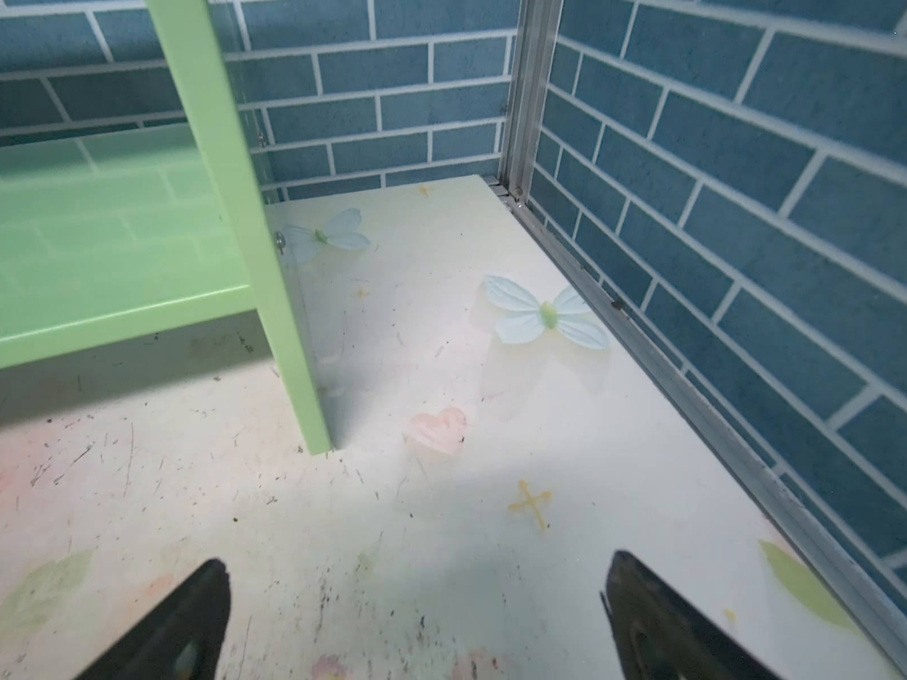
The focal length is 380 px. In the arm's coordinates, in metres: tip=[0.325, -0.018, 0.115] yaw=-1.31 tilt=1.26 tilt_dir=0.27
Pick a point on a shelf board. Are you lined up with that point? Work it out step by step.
Shelf board: at (33, 251)
Where the gripper would land, going straight down: (417, 660)
Error right in the picture: about -0.153 m
Error up in the picture: about 0.110 m
Picture right, in the arm's axes = (cos(yaw), sin(yaw)) = (cos(-1.31), sin(-1.31)) = (0.258, -0.966)
Picture up, in the arm's axes = (-sin(yaw), cos(yaw)) = (0.966, 0.258)
Move = error right * picture right + error up * picture up = -0.153 * (0.258, -0.966) + 0.110 * (0.966, 0.258) = (0.067, 0.176) m
Target = tip + move = (0.325, -0.018) + (0.067, 0.176) = (0.392, 0.158) m
Distance to move = sqrt(0.067^2 + 0.176^2) = 0.188 m
Lined up (within 0.02 m)? 0.188 >= 0.02, so no
